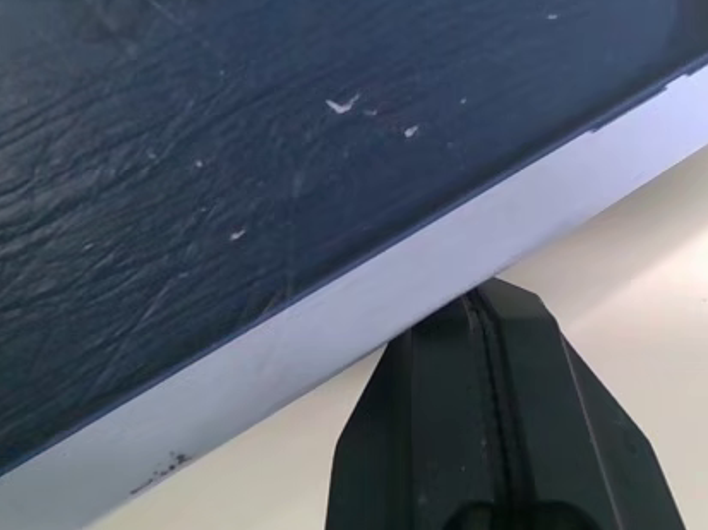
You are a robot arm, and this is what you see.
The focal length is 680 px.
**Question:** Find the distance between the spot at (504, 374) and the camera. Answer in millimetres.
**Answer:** Approximately 71 mm.

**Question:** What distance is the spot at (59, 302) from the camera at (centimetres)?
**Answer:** Approximately 7.4 cm.

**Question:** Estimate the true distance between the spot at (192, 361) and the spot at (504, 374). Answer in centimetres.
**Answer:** Approximately 3.3 cm.

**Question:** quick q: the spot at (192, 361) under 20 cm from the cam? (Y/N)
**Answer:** Y.

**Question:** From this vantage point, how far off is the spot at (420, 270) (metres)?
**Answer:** Approximately 0.073 m.

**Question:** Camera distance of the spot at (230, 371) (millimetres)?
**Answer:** Approximately 71 mm.

